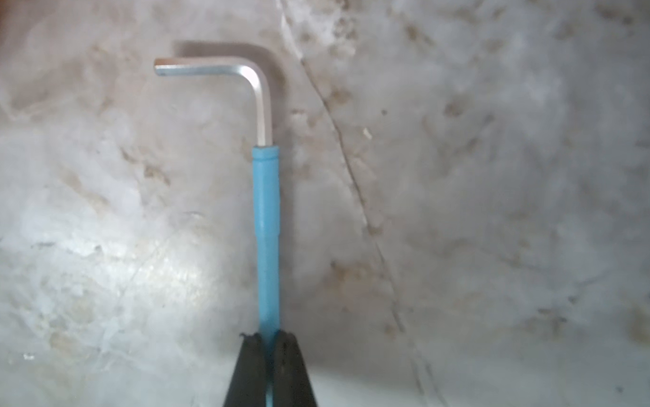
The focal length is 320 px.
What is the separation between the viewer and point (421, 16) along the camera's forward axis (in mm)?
82

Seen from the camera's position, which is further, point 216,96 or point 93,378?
point 93,378

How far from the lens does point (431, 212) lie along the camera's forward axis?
96mm

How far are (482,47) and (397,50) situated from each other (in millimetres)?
21

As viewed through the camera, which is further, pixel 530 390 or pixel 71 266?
pixel 530 390

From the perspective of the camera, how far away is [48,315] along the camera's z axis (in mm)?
94

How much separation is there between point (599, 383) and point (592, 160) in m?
0.064

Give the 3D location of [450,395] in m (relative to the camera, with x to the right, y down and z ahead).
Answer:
(0.037, 0.055, 0.114)

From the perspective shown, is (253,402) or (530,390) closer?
(253,402)

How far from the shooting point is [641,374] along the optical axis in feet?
0.381

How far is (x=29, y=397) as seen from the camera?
0.101 metres

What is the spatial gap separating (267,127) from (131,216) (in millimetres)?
48

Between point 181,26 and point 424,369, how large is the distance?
11.7cm

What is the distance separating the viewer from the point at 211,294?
0.097 m

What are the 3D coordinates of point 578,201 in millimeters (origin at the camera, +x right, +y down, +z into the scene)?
(66, -1, 99)

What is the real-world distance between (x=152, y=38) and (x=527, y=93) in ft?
0.324

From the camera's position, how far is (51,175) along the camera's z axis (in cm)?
8.2

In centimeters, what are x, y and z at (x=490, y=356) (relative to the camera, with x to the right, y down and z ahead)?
(4.8, 4.2, 11.1)

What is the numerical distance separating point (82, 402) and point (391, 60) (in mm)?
142

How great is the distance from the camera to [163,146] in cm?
8.4

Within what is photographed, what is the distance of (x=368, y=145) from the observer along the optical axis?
90 millimetres
